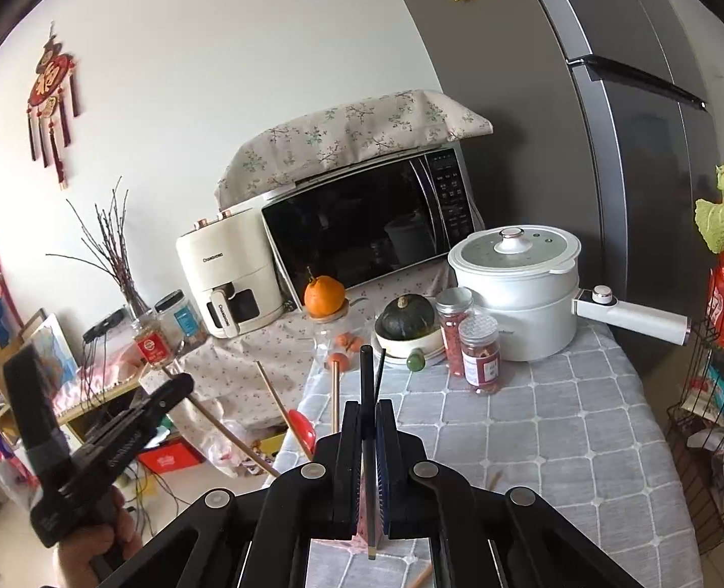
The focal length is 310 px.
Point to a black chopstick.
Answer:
[367,379]

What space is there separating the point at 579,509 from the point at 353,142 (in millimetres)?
701

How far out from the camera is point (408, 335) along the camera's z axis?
21.50 inches

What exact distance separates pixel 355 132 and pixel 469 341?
0.456 metres

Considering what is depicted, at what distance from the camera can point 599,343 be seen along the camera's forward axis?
429 mm

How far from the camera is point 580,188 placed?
0.505 m

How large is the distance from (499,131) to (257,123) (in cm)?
69.0

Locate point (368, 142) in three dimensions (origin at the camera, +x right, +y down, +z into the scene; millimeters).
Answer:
(11, -312, 588)

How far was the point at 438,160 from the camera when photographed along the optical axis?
0.632 metres

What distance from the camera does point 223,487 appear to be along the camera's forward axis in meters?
0.780

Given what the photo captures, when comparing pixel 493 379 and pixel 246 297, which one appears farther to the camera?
pixel 246 297

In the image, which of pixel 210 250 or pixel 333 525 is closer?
pixel 333 525

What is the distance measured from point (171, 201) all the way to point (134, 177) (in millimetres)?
183

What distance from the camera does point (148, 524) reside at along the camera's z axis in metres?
0.675

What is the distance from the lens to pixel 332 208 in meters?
0.636

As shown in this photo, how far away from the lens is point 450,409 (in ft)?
1.460

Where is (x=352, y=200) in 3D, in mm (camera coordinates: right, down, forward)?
(-20, -198, 638)

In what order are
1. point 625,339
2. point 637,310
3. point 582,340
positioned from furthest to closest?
point 625,339 > point 582,340 > point 637,310
